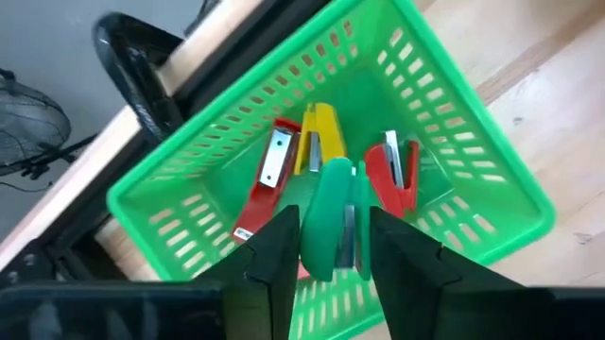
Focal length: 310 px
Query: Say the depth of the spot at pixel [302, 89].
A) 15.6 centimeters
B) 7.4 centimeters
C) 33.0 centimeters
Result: A) 15.6 centimeters
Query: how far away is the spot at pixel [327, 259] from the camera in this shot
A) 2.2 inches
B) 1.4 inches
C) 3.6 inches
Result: C) 3.6 inches
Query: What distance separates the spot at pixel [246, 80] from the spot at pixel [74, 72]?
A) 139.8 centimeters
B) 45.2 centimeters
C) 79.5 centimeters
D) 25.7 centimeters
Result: A) 139.8 centimeters
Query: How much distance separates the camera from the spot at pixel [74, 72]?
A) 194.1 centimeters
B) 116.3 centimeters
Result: B) 116.3 centimeters
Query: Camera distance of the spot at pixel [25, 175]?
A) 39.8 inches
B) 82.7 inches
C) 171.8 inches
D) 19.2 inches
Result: A) 39.8 inches
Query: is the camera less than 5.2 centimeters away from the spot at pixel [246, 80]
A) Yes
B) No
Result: B) No
